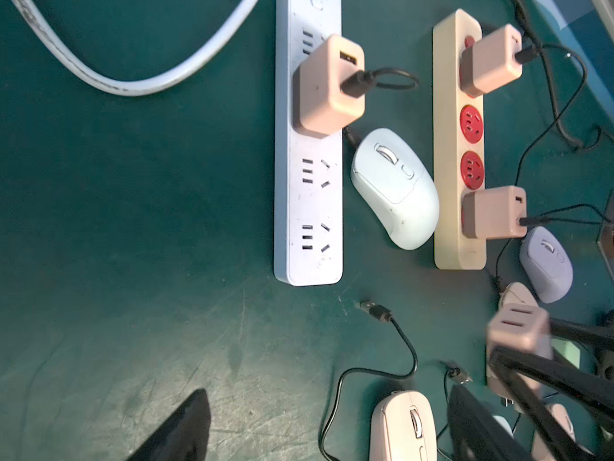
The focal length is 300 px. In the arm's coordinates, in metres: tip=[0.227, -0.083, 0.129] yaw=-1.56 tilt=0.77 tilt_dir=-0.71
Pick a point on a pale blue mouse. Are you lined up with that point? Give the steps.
Pale blue mouse: pixel (396, 193)
Where the gripper would land, going straight down: (232, 321)
Gap right in the image ≈ 0.119 m
Gap up in the image ≈ 0.084 m
Image right, in the arm's axes = (cos(yaw), sin(yaw)) = (cos(-1.56), sin(-1.56)) = (0.011, -1.000)
Image up, in the arm's axes = (-sin(yaw), cos(yaw)) = (1.000, 0.011)
Move = gap right × image right + gap up × image up = 0.119 × (0.011, -1.000) + 0.084 × (1.000, 0.011) = (0.085, -0.118) m
Target = tip + move = (0.227, -0.083) + (0.085, -0.118) = (0.312, -0.201) m
Distance to move = √(0.085² + (-0.118)²) = 0.145 m
Lined up (within 0.02 m)? 0.145 ≥ 0.02, so no
